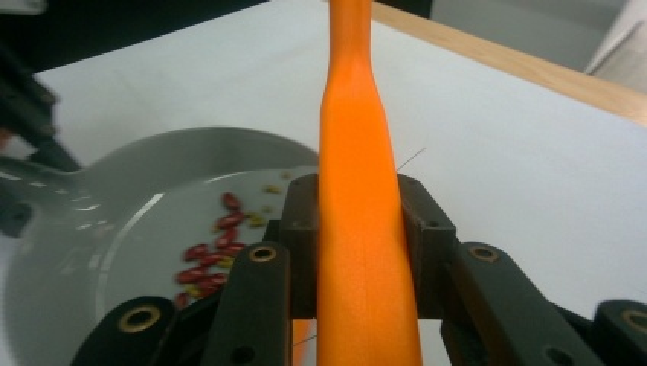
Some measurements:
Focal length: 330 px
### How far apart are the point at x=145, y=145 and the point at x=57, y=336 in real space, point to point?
It's about 12.0 centimeters.

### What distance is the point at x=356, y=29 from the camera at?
Somewhere near 13.0 centimeters.

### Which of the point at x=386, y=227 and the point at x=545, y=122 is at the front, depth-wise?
The point at x=386, y=227 is closer.

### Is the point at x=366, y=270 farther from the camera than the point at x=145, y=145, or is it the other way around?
The point at x=145, y=145 is the more distant one.

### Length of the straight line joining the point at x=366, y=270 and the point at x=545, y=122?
The distance is about 28.0 centimeters.

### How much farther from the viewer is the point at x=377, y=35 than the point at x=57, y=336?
It's 22.1 centimeters deeper.

